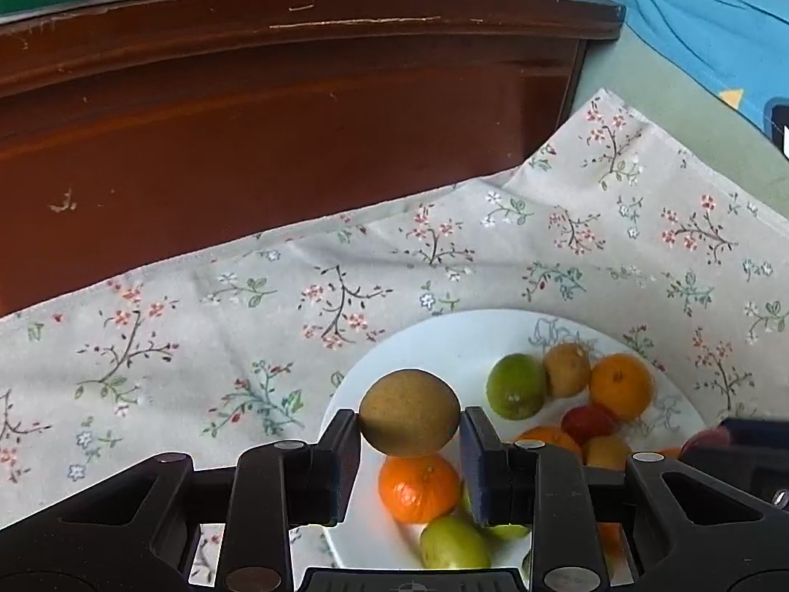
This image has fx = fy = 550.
> Is the measured width of the green fruit at pixel (515, 387) below 4 centimetres? Reply YES or NO.
YES
> With the green fruit at pixel (515, 387) as the goal, is the required motion of the floral cloth at pixel (220, 351) to the left or to the right in the image?
right
> In the frame, is the plate at pixel (459, 347) to the right or to the left of the floral cloth at pixel (220, 351)?
right
